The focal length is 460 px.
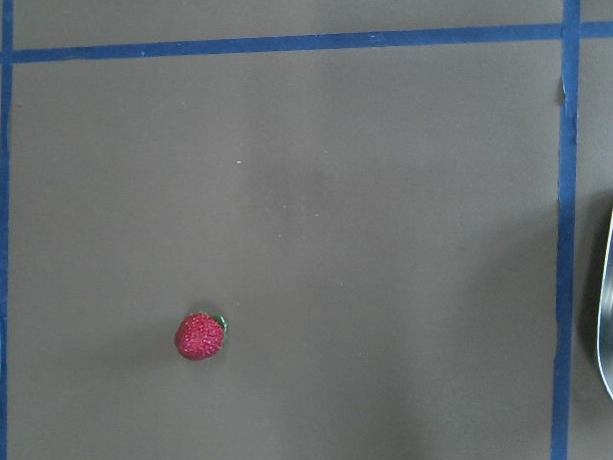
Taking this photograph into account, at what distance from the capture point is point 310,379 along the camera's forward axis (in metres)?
0.319

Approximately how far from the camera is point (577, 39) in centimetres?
28.4

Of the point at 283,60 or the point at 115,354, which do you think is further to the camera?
the point at 115,354

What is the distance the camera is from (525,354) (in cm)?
29.4

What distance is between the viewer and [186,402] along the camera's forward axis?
1.097 ft

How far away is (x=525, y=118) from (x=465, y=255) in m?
0.094

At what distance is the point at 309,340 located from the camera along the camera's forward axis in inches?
12.53

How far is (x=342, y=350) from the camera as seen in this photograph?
12.38 inches

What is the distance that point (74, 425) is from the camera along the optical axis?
350 mm

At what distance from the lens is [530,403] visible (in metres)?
0.294

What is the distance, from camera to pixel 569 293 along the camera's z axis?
0.947 feet

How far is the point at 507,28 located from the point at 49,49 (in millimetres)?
325

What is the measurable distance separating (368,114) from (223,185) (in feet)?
0.363

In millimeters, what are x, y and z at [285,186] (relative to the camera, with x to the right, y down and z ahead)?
(-14, -30, 318)

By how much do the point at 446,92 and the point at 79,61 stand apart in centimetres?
26.4

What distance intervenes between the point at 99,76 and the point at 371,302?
0.835 ft

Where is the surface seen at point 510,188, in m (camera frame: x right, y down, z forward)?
(0.130, -0.026, 0.293)

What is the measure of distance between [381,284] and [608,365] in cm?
13.9

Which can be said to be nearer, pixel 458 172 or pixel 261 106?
pixel 458 172

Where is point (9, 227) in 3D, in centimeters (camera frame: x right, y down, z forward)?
(-22.7, -0.2, 35.6)

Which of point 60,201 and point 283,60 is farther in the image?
point 60,201
